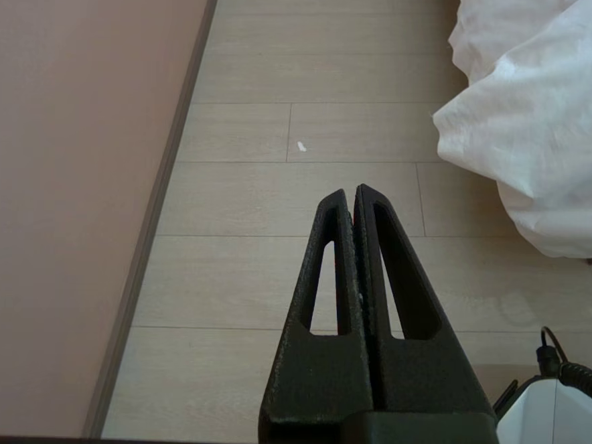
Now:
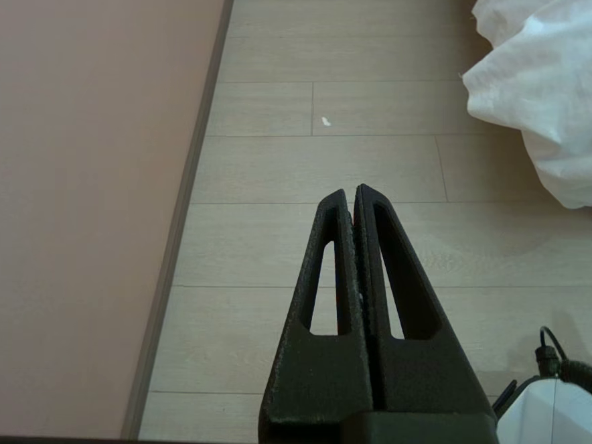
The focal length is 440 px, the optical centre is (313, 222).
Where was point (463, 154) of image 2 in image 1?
[444, 183]
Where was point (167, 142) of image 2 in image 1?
[126, 175]
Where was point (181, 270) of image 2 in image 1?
[142, 308]
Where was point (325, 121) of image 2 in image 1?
[301, 146]
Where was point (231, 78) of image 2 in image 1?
[206, 98]
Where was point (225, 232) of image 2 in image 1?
[190, 267]
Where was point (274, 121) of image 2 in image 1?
[248, 146]
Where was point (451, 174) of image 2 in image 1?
[431, 206]
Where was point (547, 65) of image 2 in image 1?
[519, 112]
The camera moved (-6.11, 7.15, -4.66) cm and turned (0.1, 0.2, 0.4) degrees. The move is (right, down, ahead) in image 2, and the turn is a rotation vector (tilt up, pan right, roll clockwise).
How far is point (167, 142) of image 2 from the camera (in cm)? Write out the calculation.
Same point in image 1: (126, 175)
Lens distortion: small
Corrected for the turn = (126, 175) rotated by (-0.1, -0.2, -0.4) degrees = (124, 177)
Parallax in x = 124 − 167 = -43 px
Pixels from centre = 124 − 313 = -189 px
Depth = (focal length × move right − pixels from centre × move ahead) / parallax = (440 × (-6.11) − (-189) × (-4.66)) / (-43) = (-2688.4 − 880.74) / (-43) = -3569.14 / (-43) = 83.0 cm
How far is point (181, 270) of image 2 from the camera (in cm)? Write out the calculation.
Same point in image 1: (142, 308)
Lens distortion: small
Corrected for the turn = (142, 308) rotated by (-0.1, -0.2, -0.4) degrees = (141, 310)
Parallax in x = 141 − 181 = -40 px
Pixels from centre = 141 − 313 = -172 px
Depth = (focal length × move right − pixels from centre × move ahead) / parallax = (440 × (-6.11) − (-172) × (-4.66)) / (-40) = (-2688.4 − 801.52) / (-40) = -3489.92 / (-40) = 87.2 cm
